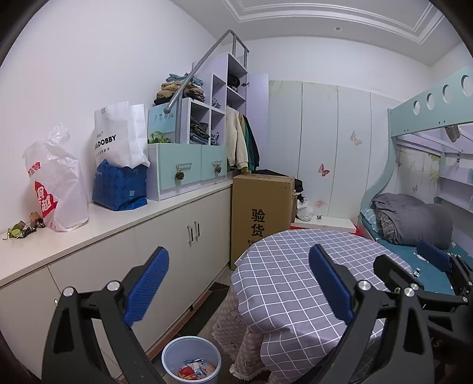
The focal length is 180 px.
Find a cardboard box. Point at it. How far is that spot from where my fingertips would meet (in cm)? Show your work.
Where the fingertips would meet: pixel (237, 245), depth ≈ 13.1 cm
Cardboard box: pixel (260, 207), depth ≈ 134.0 cm
Ahead = object depth − fingertip depth = 134.0 − 13.1 = 120.9 cm
Right of the fingertips ≈ 16.8 cm
Down from the fingertips ≈ 3.5 cm
Total distance = √(ahead² + right² + down²) = √(120.9² + 16.8² + 3.5²) = 122.1 cm
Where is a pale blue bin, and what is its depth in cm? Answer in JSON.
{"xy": [189, 347], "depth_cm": 60.7}
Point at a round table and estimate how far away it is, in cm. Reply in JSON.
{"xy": [284, 266], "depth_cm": 48.7}
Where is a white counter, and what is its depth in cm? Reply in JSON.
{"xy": [97, 233], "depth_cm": 46.1}
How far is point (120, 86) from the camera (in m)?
0.79
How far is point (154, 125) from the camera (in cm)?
108.7
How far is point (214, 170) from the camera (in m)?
1.33
